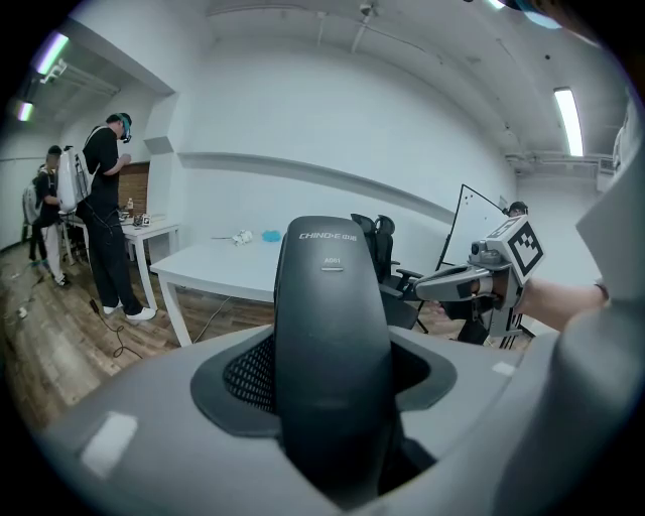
Order the surface at 443,159 and the surface at 242,240 by distance to the camera: which is closest? Looking at the surface at 443,159 and the surface at 242,240, what sits nearer the lens is the surface at 242,240.
For this image, determine the depth of the surface at 270,184. The camera sees the surface at 270,184 at a depth of 4.7 feet.
How much larger is the depth of the surface at 399,265 than that of the surface at 372,173? Measured from the camera, the surface at 399,265 sits behind the surface at 372,173 by 1.7 feet.
Estimate how far from the lens the surface at 298,127 is. The picture puts the surface at 298,127 at a depth of 3.9 feet.
Checking: how far is the surface at 372,173 from the surface at 270,184? The distance separating the surface at 372,173 and the surface at 270,184 is roughly 3.4 feet.
How far is it from the surface at 298,127 over to the surface at 291,184? Measured in 3D, the distance from the surface at 298,127 to the surface at 291,184 is 1.9 feet.
